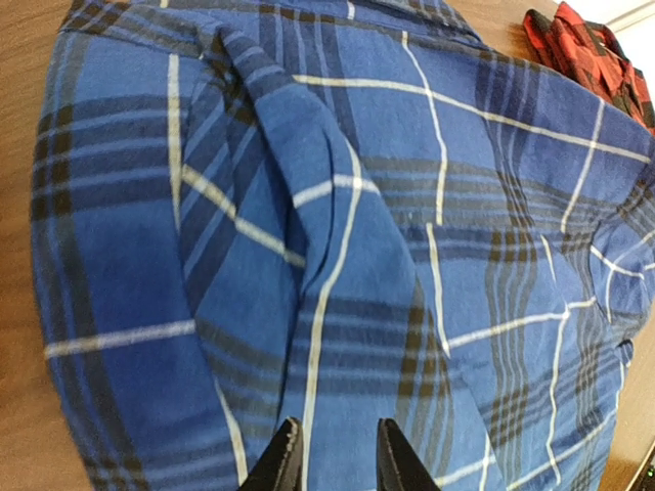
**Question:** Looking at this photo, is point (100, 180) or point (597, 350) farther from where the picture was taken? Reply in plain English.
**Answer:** Of point (100, 180) and point (597, 350), the one sitting further away is point (597, 350).

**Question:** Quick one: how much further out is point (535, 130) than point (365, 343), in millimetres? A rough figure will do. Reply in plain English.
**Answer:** Point (535, 130) is more remote from the camera than point (365, 343) by 48 mm.

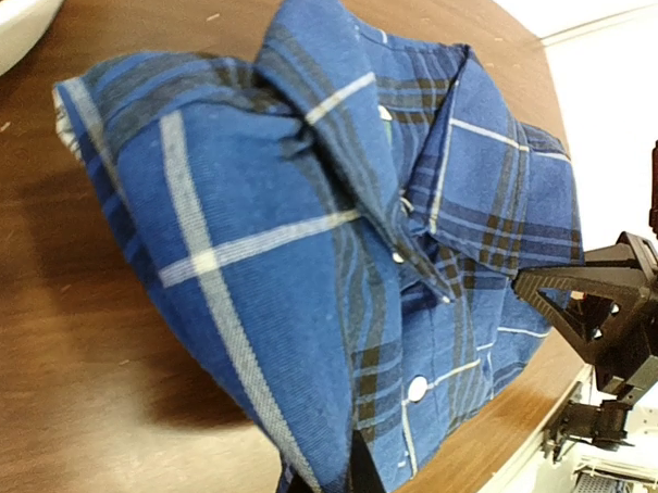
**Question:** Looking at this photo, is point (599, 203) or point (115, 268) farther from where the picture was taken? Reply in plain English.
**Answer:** Of point (599, 203) and point (115, 268), the one sitting further away is point (599, 203).

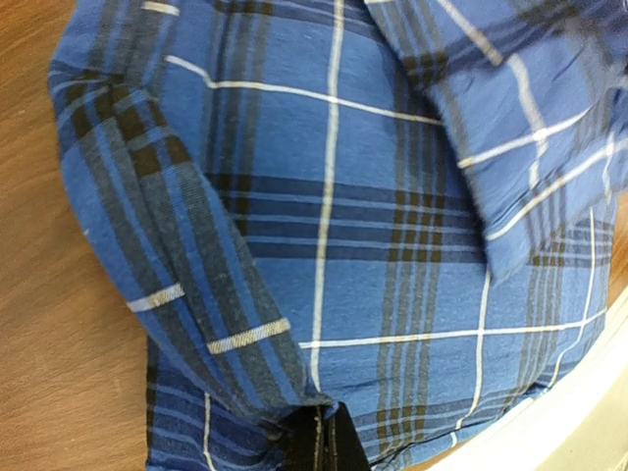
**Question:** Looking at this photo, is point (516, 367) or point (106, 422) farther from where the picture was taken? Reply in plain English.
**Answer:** Of point (516, 367) and point (106, 422), the one sitting further away is point (516, 367).

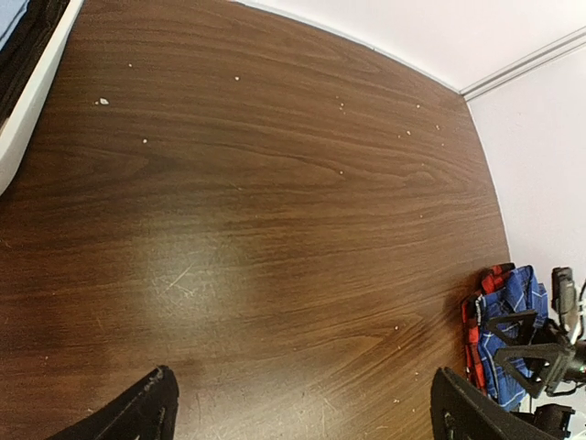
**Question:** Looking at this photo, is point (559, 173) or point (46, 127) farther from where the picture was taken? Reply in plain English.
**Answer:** Of point (559, 173) and point (46, 127), the one sitting further away is point (559, 173).

